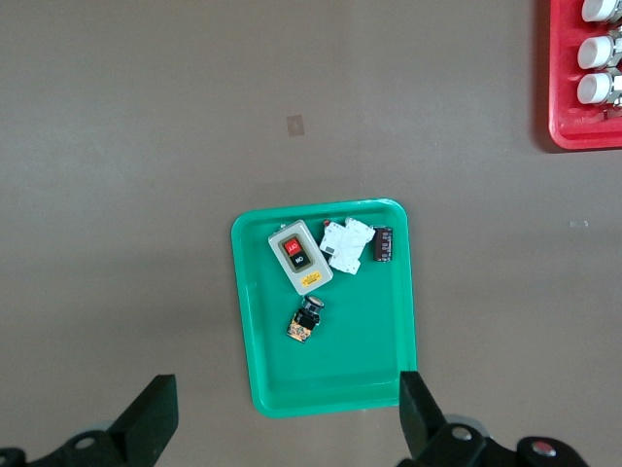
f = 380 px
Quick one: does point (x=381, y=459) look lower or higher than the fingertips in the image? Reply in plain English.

Point (x=381, y=459) is lower in the image.

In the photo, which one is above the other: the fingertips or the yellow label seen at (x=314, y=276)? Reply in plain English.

In the photo, the yellow label seen at (x=314, y=276) is above the fingertips.

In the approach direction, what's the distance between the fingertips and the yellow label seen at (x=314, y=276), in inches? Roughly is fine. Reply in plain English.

Along the tool axis, the yellow label seen at (x=314, y=276) sits beyond the tool tip by 15 inches.

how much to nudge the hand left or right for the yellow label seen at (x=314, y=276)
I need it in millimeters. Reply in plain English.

The TCP must translate sideways to align with the yellow label seen at (x=314, y=276), by 10 millimeters right.

